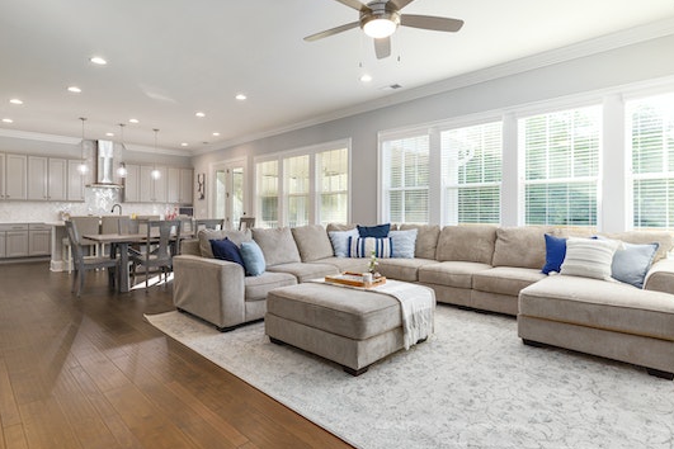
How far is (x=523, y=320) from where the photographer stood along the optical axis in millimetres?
2979

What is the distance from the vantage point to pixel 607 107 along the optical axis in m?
3.90

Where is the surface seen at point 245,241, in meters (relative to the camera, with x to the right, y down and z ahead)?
(-1.00, 0.18, 4.06)

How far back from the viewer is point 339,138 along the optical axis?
6.70 meters

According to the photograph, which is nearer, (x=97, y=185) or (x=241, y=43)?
(x=241, y=43)

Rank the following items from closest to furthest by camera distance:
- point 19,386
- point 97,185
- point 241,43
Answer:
1. point 19,386
2. point 241,43
3. point 97,185

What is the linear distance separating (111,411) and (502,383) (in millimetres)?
2314

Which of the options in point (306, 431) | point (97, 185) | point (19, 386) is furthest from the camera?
point (97, 185)

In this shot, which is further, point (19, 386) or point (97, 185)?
point (97, 185)

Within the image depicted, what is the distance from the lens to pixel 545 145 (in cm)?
442

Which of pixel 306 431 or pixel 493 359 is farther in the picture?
pixel 493 359

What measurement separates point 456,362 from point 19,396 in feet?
9.15

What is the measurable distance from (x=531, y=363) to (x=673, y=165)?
106 inches

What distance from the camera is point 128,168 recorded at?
9.40 metres

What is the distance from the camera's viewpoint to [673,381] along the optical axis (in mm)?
2356

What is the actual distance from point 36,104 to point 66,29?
3477 millimetres

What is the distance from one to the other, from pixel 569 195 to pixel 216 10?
425 cm

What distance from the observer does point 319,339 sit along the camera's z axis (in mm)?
2628

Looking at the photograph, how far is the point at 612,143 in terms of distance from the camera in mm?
3897

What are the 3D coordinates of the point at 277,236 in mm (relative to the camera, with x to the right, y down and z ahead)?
(-724, 144, 4522)

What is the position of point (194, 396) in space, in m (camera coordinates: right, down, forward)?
(-0.85, 1.03, 2.24)

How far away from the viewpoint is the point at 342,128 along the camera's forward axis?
21.9 feet

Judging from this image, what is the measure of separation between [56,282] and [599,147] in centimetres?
771
